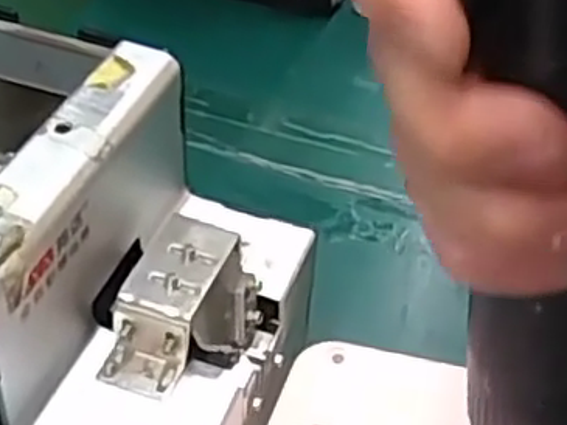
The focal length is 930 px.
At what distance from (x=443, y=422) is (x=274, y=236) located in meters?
0.09

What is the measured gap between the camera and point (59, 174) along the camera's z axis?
28.0cm

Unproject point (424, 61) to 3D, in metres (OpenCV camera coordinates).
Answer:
(0.025, -0.027, 0.160)

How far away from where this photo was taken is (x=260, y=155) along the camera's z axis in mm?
515

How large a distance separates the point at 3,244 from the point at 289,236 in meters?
0.13

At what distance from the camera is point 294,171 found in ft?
1.67

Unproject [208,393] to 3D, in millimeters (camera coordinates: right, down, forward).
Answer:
(-24, 58, 308)

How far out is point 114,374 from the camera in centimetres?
30.8

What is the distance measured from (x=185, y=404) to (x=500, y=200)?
0.16 m

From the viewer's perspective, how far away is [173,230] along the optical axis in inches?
12.89

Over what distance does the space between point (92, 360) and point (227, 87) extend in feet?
0.92

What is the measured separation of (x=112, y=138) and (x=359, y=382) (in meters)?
0.13

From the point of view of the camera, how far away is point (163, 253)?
1.043ft

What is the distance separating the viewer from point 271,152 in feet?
1.70

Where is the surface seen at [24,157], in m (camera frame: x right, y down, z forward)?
(-0.077, -0.017, 0.283)

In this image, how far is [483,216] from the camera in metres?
0.17

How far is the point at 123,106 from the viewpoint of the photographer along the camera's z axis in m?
0.31

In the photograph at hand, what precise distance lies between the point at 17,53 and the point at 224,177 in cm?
17.0
